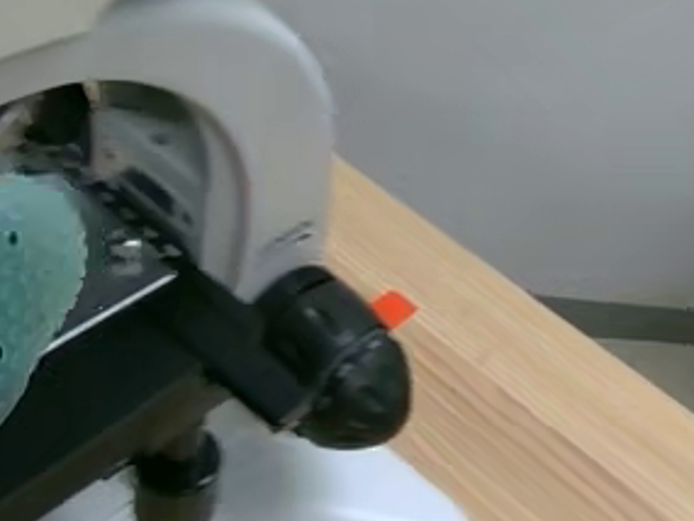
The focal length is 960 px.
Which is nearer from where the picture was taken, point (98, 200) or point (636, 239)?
point (98, 200)

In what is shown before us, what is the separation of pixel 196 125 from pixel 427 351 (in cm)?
30.9

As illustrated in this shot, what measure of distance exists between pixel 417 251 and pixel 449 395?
112 mm

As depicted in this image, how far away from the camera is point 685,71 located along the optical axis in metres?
1.263

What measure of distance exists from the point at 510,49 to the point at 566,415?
808 millimetres

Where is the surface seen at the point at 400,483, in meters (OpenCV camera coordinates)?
(0.023, 0.094, 0.408)

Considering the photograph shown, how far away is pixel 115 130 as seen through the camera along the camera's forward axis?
0.275 metres

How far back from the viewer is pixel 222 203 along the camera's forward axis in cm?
27.3

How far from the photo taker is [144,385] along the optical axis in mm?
260

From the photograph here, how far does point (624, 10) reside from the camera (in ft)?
3.910

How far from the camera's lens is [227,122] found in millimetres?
248

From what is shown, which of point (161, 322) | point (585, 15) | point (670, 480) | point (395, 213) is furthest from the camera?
point (585, 15)

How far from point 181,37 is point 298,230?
0.295ft

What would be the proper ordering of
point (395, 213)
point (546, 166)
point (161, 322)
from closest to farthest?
1. point (161, 322)
2. point (395, 213)
3. point (546, 166)

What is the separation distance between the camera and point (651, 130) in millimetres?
1338

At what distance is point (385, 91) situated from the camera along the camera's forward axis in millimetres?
1274

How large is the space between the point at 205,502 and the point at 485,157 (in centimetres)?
110.0

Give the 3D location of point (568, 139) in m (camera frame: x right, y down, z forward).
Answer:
(0.321, -0.175, 1.352)

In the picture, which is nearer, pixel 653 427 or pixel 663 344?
pixel 653 427

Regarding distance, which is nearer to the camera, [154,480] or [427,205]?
[154,480]

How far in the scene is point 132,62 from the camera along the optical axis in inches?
8.51

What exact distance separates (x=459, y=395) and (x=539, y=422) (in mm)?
45

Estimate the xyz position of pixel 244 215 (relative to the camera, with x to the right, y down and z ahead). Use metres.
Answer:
(-0.028, -0.013, 0.278)
